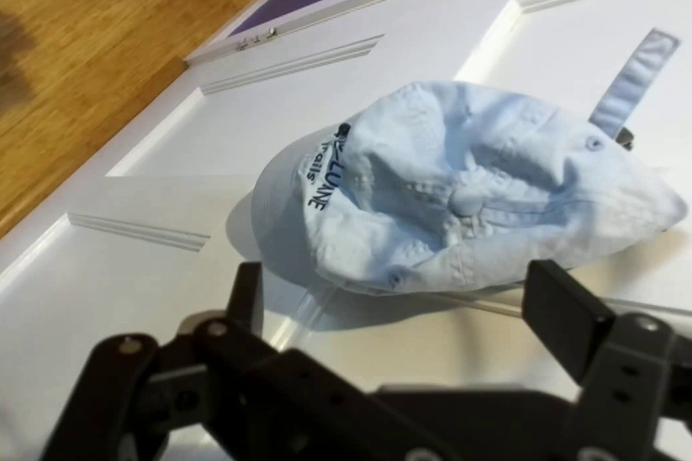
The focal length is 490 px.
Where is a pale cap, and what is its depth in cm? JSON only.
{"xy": [457, 189], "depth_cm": 26.0}
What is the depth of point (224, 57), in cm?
111.7
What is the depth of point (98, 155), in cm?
108.8
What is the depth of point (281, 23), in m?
0.975
